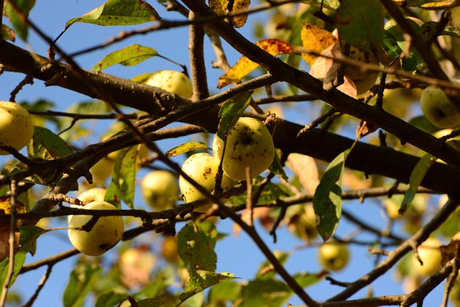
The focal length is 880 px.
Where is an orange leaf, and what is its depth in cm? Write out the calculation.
Position in the image: (251, 65)
Edge pixels: (217, 84), (285, 42)
Span in pixels = √((285 - 217)² + (84 - 42)²) = 80 px
Real span ≈ 8.2 cm
Depth = focal length × real span / span in pixels = 880 × 8.2 / 80 = 90.2 cm
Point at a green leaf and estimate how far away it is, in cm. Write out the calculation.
Position in the image: (330, 197)
Edge pixels: (323, 239), (340, 153)
Span in pixels = √((340 - 323)² + (239 - 153)²) = 88 px
Real span ≈ 8.6 cm
Depth = focal length × real span / span in pixels = 880 × 8.6 / 88 = 86.0 cm
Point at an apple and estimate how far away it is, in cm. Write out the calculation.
Position in the image: (245, 149)
Edge pixels: (224, 172), (265, 126)
Span in pixels = √((265 - 224)² + (172 - 126)²) = 62 px
Real span ≈ 5.5 cm
Depth = focal length × real span / span in pixels = 880 × 5.5 / 62 = 78.1 cm
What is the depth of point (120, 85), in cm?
90.0
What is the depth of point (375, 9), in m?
0.730
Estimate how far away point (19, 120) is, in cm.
85.2
